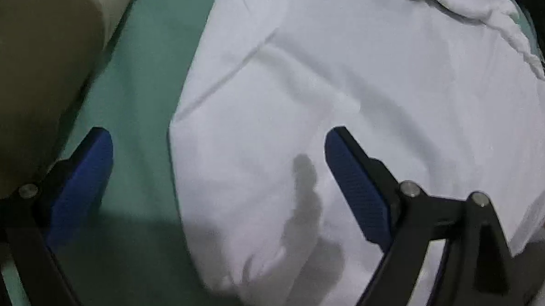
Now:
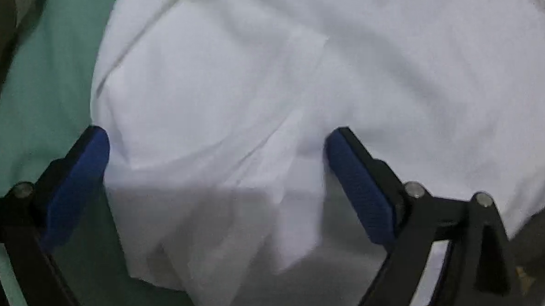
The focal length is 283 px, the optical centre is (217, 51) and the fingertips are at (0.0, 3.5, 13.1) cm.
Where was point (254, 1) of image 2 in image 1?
[306, 68]
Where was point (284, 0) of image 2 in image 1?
[329, 70]
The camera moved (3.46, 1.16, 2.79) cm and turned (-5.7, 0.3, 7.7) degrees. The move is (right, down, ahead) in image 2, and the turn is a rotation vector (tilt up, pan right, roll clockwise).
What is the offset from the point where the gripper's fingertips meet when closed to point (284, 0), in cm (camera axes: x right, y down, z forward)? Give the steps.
Same point in image 1: (329, 70)
Lens distortion: too large to triangulate
Depth by eye ≈ 13.8 cm
Right of the camera ≈ 3.4 cm
Down from the camera ≈ -2.6 cm
From the fingertips = (right, down, depth) - fingertips = (3.4, -2.6, 13.8) - (0.0, 3.5, 13.1) = (3.4, -6.1, 0.7) cm
Between the fingers? no
